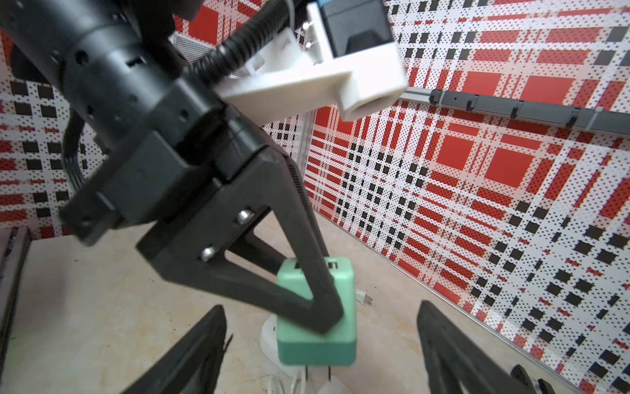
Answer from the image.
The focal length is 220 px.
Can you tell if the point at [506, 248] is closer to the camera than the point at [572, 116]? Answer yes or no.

no

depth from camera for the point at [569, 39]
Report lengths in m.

0.413 meters

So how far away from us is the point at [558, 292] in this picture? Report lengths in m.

0.470 meters

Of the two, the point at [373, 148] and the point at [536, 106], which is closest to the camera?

the point at [536, 106]

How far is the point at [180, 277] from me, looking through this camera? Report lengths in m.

0.090 meters

